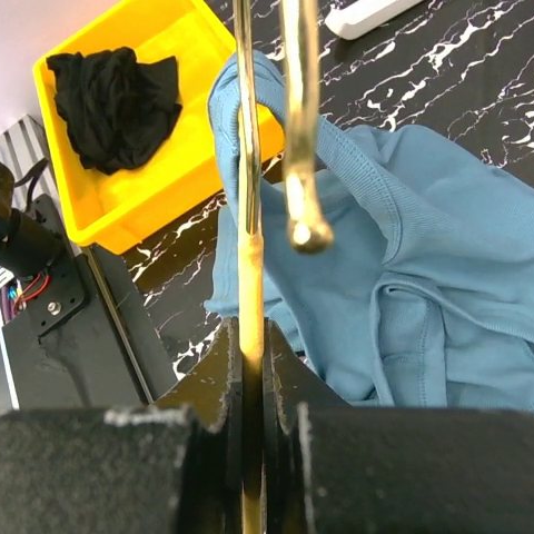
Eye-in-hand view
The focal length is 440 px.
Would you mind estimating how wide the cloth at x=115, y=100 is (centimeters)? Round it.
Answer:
16 cm or so.
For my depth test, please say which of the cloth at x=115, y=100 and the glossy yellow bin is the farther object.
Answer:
That would be the cloth.
